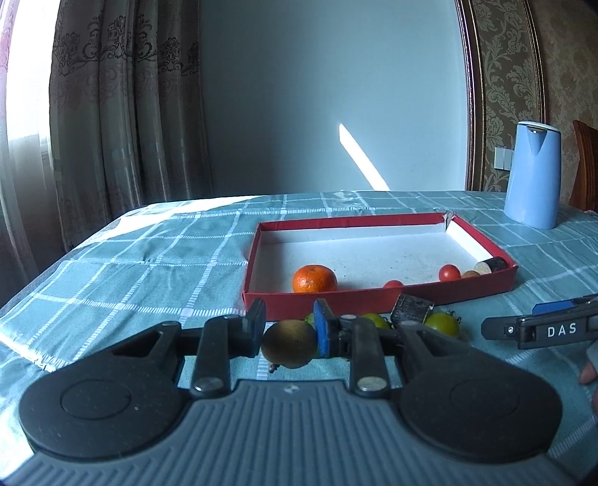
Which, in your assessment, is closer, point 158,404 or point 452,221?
point 158,404

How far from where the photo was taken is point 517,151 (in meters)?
0.458

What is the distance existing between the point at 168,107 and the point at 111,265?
3.204 ft

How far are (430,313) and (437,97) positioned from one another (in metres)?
1.104

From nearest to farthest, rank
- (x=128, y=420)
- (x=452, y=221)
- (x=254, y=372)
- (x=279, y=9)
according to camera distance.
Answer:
(x=128, y=420) → (x=254, y=372) → (x=452, y=221) → (x=279, y=9)

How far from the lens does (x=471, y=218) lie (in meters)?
0.494

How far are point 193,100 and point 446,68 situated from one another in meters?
1.185

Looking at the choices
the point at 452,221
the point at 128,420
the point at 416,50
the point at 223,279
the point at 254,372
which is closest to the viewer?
the point at 128,420

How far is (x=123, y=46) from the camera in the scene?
659 mm

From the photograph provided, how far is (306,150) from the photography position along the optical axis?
3.990 ft

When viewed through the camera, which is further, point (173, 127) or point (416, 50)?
point (173, 127)

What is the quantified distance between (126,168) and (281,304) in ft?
2.758

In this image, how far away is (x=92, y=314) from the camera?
255mm

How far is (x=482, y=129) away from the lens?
0.860 meters

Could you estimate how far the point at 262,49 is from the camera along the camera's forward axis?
3.554 feet

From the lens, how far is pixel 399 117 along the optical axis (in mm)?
1040

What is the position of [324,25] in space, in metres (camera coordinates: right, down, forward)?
(0.150, -0.938, 0.974)

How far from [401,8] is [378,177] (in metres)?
0.814

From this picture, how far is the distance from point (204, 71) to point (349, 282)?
4.382ft

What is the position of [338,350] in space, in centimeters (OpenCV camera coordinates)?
(1.9, 4.4, 10.1)

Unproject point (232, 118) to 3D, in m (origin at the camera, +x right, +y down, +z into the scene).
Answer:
(-0.284, -0.570, 1.241)

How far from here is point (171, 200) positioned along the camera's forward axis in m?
1.073

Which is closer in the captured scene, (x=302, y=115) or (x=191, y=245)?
(x=191, y=245)
